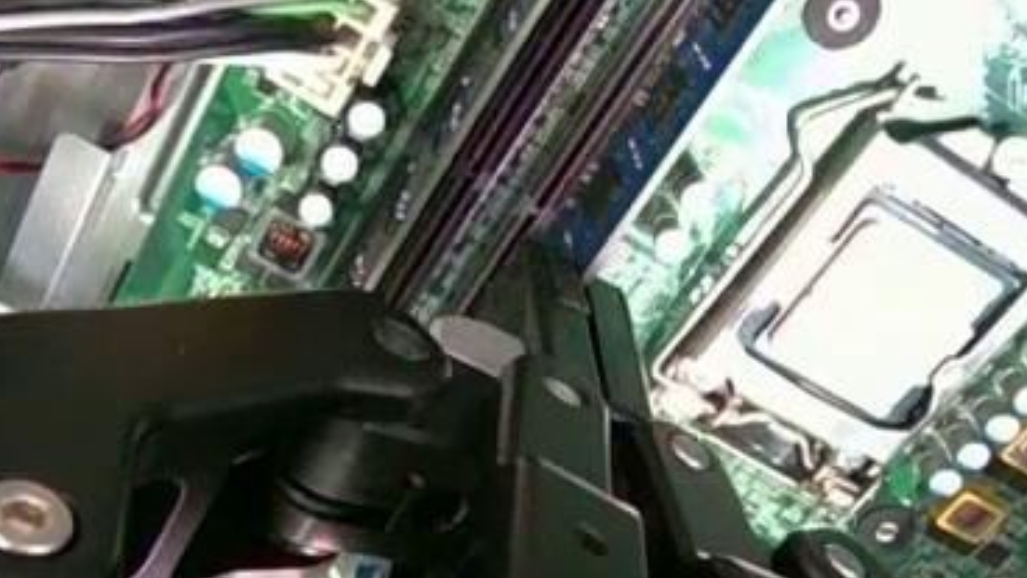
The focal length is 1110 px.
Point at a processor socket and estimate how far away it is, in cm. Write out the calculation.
Position in the image: (894, 272)
Edges: (720, 433), (982, 171)
Span in pixels = √((982 - 720)² + (433 - 171)²) = 371 px
True span ≈ 6.5 cm
Depth = focal length × true span / span in pixels = 1110 × 6.5 / 371 = 19.4 cm
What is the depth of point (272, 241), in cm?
19.1
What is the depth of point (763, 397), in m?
0.20
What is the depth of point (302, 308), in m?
0.12
